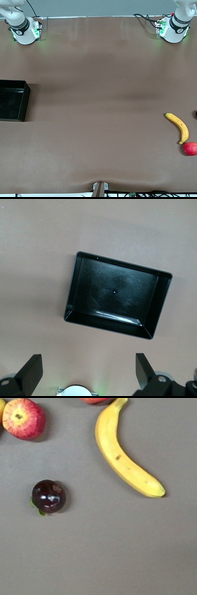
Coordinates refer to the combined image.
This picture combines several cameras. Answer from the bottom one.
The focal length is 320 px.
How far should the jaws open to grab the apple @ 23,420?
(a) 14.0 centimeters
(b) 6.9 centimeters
(b) 6.9 centimeters

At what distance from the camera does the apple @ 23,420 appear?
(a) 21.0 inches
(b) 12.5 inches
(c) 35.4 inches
(a) 21.0 inches

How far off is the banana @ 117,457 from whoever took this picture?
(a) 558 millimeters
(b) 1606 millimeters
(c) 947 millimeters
(a) 558 millimeters

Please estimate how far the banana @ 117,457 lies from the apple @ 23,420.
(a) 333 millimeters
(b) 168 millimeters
(b) 168 millimeters

